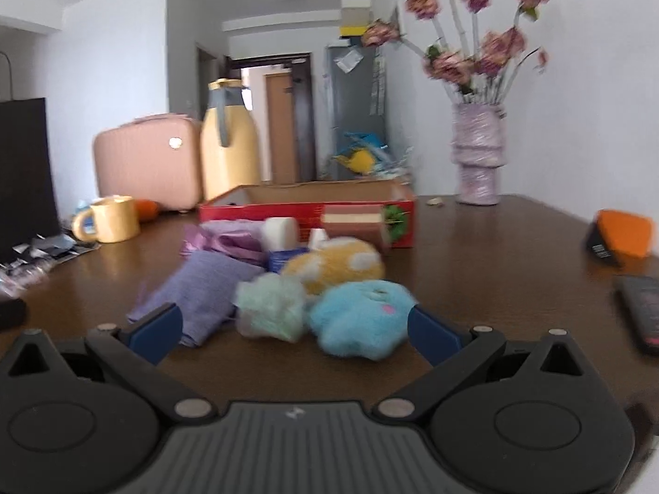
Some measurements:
The blue plush at pixel (360,317) lies at a distance from the yellow plush at pixel (335,263) of about 8.1 cm.
The pale green plush at pixel (270,308) lies at a distance from the yellow mug at pixel (111,219) of about 48.7 cm.
From the image, the width of the pale green plush at pixel (270,308) is estimated at 6.1 cm.
distance from the red cardboard box at pixel (277,210) to the purple cloth pouch at pixel (202,289) is roughly 20.8 cm
